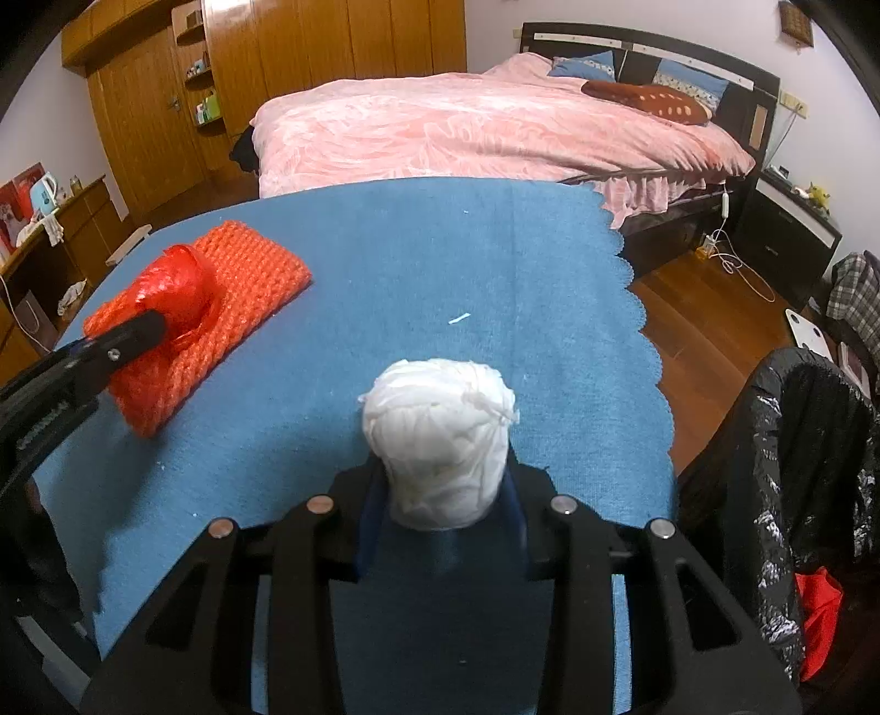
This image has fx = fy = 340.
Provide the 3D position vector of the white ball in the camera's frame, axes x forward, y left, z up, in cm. 9.2, 0.1, -1.6
